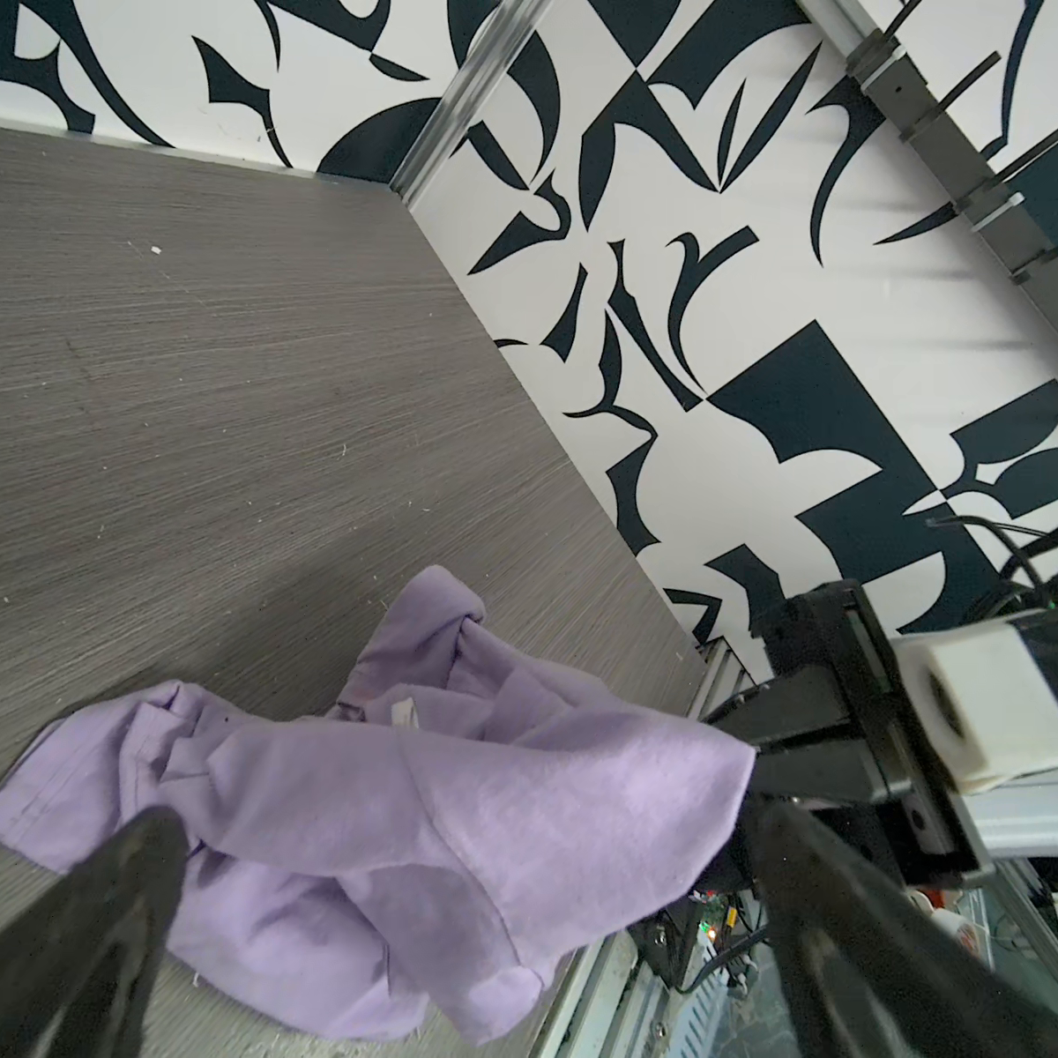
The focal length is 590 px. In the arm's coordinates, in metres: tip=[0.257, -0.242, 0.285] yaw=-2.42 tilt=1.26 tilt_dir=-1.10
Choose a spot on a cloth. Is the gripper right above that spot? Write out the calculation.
Cloth: pixel (427, 835)
Where the gripper would land: (85, 980)
Error right in the picture ≈ 0.072 m
Error up in the picture ≈ 0.032 m
Picture right, in the arm's axes = (cos(yaw), sin(yaw)) = (cos(-2.42), sin(-2.42)) = (-0.751, -0.661)
Picture up, in the arm's axes = (-sin(yaw), cos(yaw)) = (0.661, -0.751)
Move = error right · picture right + error up · picture up = 0.072 · (-0.751, -0.661) + 0.032 · (0.661, -0.751) = (-0.033, -0.072) m
Goal = tip + move = (0.257, -0.242) + (-0.033, -0.072) = (0.224, -0.314) m
Distance to move = √((-0.033)² + (-0.072)²) = 0.079 m
Lined up (within 0.02 m)? 0.079 ≥ 0.02, so no
